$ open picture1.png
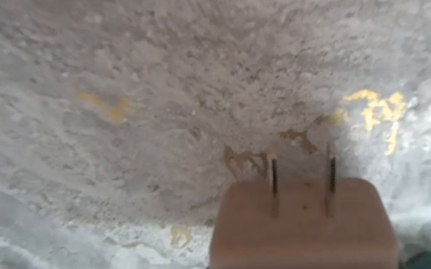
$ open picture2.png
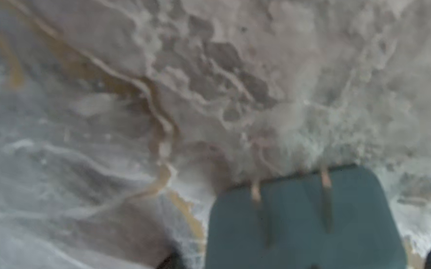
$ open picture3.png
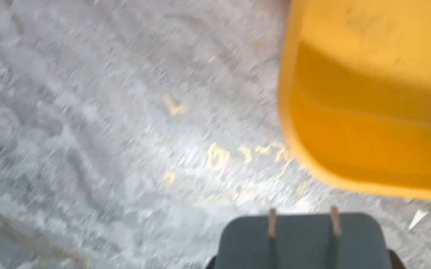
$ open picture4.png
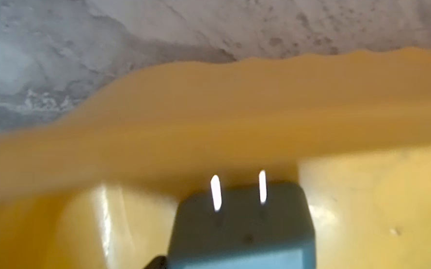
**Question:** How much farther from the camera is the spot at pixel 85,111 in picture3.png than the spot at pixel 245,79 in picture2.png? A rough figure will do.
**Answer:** 0.15 meters.

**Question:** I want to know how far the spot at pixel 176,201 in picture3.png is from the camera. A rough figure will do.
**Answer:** 0.24 meters.

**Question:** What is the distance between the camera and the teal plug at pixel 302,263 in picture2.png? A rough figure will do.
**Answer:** 0.07 meters.

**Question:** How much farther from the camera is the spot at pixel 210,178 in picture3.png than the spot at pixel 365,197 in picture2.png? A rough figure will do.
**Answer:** 0.16 meters.

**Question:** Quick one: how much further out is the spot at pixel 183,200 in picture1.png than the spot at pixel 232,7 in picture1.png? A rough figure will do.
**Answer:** 0.03 meters.

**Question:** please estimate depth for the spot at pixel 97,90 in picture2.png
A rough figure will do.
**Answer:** 0.07 meters.

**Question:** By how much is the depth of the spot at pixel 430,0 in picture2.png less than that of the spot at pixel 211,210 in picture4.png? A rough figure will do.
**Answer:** 0.06 meters.

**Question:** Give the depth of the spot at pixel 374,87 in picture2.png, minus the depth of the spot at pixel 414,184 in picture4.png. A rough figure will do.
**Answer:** -0.05 meters.

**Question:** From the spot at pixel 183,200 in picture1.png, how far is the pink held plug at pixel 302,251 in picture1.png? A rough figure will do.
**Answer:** 0.05 meters.

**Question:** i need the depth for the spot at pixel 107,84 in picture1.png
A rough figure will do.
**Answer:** 0.10 meters.

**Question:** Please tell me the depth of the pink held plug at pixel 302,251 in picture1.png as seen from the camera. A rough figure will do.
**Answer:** 0.07 meters.

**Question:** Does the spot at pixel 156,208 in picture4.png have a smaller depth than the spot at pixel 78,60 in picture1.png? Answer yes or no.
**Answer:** No.

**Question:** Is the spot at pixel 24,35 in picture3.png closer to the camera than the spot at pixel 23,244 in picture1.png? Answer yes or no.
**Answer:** No.

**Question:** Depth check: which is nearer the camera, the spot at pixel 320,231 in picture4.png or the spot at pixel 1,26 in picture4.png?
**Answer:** The spot at pixel 1,26 in picture4.png.

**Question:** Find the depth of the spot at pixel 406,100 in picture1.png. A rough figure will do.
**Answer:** 0.08 meters.

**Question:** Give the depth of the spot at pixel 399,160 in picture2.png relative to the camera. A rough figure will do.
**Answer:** 0.08 meters.

